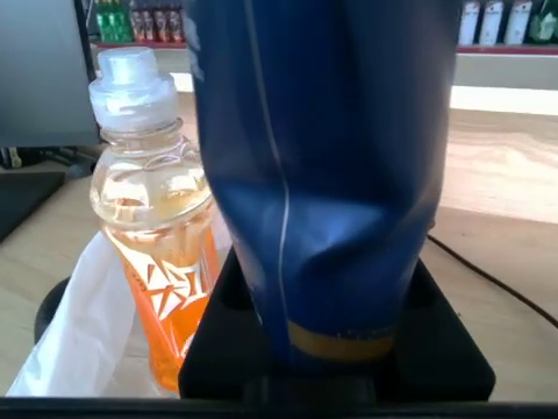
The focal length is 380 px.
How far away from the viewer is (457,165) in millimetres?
430

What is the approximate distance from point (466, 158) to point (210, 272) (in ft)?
1.087

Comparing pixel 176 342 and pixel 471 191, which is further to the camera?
pixel 471 191

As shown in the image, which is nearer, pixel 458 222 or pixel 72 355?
pixel 72 355

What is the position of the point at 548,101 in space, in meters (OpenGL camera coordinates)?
(0.210, 0.084, -0.292)

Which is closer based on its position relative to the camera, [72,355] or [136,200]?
[136,200]

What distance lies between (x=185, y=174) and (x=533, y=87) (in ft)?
0.911

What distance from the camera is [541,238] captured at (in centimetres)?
40.4

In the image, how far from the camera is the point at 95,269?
9.80 inches

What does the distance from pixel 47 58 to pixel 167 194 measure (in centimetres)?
33.9

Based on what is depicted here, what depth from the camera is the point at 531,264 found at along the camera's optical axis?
374mm

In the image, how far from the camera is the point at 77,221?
1.612 ft

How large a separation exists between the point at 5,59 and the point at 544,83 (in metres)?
0.530

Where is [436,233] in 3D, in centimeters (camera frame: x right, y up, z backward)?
(17.7, -2.7, -42.6)

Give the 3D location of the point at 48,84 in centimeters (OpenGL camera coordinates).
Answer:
(-25.5, 13.8, -42.4)

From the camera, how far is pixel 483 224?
43.0 cm

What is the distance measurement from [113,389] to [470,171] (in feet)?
1.335

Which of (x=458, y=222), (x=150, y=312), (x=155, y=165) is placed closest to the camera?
(x=155, y=165)

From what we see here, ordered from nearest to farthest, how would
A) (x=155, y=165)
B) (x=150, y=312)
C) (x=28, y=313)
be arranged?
(x=155, y=165) < (x=150, y=312) < (x=28, y=313)

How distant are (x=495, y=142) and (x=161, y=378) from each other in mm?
389

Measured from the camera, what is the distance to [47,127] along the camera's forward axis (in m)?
0.442

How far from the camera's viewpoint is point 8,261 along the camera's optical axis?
43.7 centimetres

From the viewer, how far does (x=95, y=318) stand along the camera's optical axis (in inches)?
9.71
